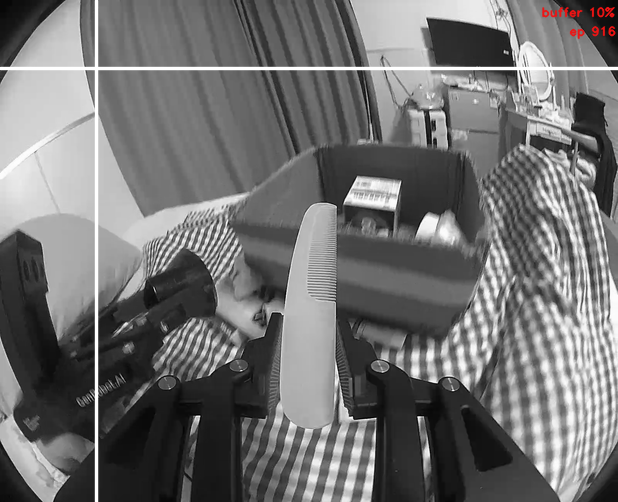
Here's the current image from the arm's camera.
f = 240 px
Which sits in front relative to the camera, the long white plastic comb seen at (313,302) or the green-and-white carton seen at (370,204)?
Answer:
The long white plastic comb
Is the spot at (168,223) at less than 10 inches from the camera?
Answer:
No
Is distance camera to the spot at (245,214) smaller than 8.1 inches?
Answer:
No
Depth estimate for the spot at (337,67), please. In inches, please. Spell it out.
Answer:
Fifty-nine inches
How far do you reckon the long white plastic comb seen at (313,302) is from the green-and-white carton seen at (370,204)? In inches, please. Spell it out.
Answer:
Nine inches
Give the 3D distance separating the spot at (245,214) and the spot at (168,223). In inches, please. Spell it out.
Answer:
Twenty-three inches
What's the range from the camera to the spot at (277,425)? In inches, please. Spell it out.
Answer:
Nine inches
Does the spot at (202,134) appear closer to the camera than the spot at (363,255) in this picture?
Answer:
No
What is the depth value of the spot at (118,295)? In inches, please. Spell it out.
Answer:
Twenty inches
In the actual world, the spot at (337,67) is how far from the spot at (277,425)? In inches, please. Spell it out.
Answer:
Eighty-eight inches
